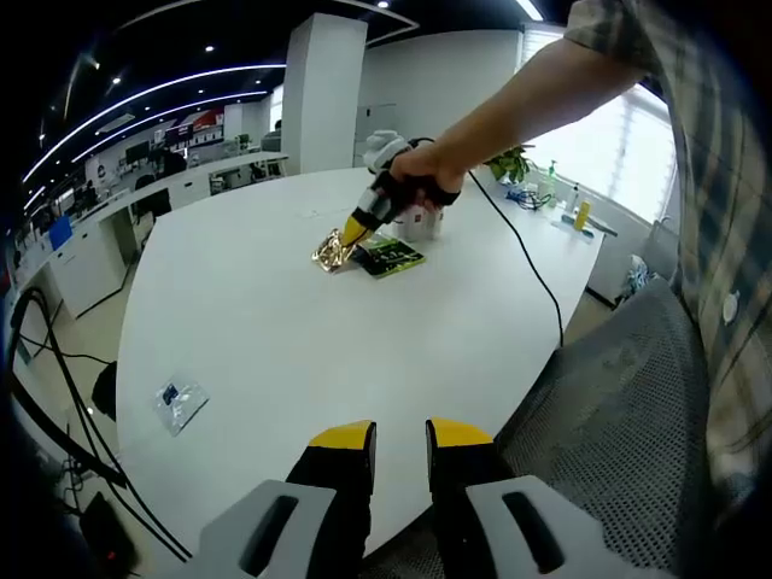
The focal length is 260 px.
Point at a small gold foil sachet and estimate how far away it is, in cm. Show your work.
Position in the image: (331, 256)
Endpoints: (321, 266), (342, 242)
Size in pixels = sqrt((342 - 321)^2 + (266 - 242)^2) = 32 px
Real size: about 4.9 cm
Distance = focal length * real size / size in pixels = 260 * 4.9 / 32 = 39.8 cm
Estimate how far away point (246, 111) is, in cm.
392.9
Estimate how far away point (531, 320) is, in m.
0.329
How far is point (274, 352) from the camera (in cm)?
24.3
